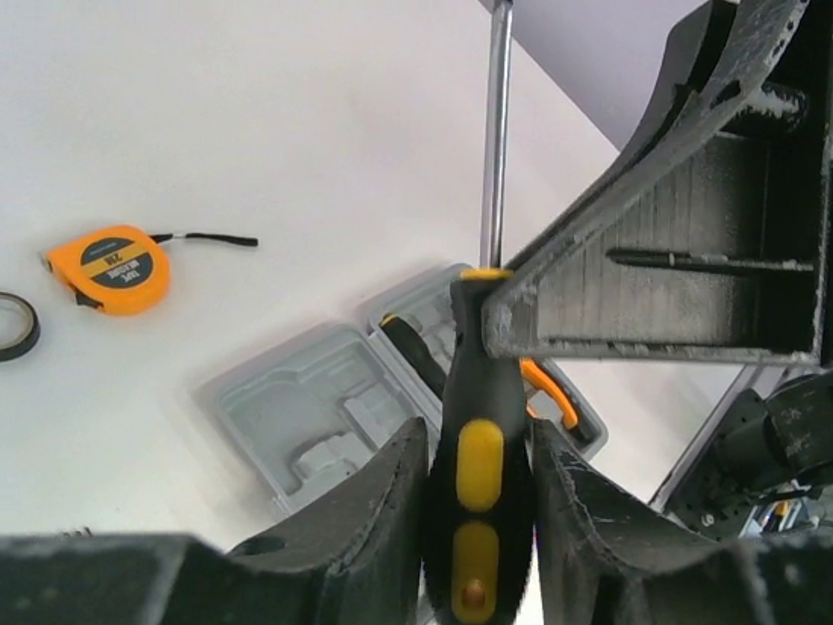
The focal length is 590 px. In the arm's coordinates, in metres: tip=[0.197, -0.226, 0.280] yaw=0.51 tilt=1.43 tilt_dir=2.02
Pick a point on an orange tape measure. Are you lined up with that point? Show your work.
Orange tape measure: pixel (114, 267)
Going straight down, the gripper lands at: (479, 436)
Gap right in the image ~ -0.151 m
Gap up in the image ~ 0.191 m
Image right, in the arm's axes = (cos(yaw), sin(yaw)) = (cos(0.51), sin(0.51)) = (0.873, 0.488)
Image up, in the arm's axes = (-sin(yaw), cos(yaw)) = (-0.488, 0.873)
Move = gap right * image right + gap up * image up = -0.151 * (0.873, 0.488) + 0.191 * (-0.488, 0.873) = (-0.225, 0.093) m
Goal = tip + move = (0.197, -0.226) + (-0.225, 0.093) = (-0.028, -0.133) m
Length of the move = sqrt((-0.225)**2 + 0.093**2) = 0.243 m
Lined up (within 0.02 m)? 0.243 >= 0.02, so no
